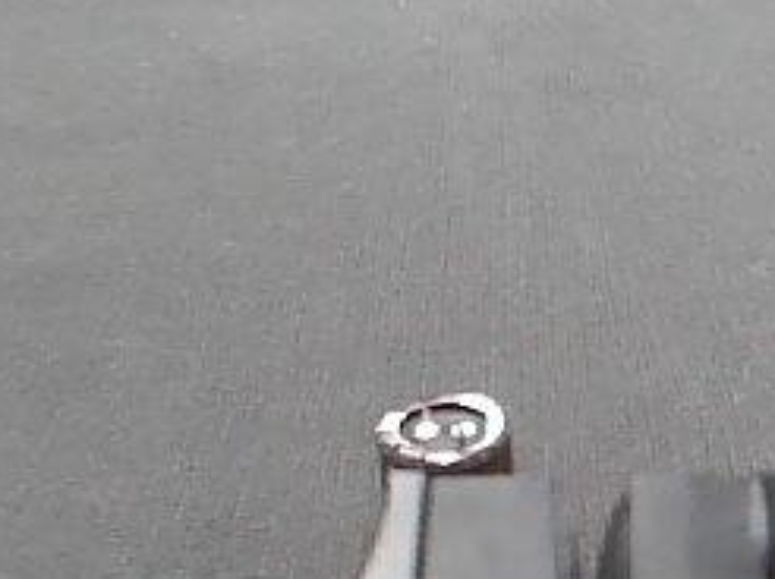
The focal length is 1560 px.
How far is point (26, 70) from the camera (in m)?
0.734
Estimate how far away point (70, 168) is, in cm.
63.0
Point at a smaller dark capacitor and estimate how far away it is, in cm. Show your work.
Pixel: (439, 435)
Endpoints: (373, 431), (508, 431)
Span in pixels = 508 − 373 = 135 px
Physical span ≈ 3.5 cm
Depth = focal length × physical span ÷ span in pixels = 1560 × 3.5 ÷ 135 = 40.4 cm
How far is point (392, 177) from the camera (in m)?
0.615
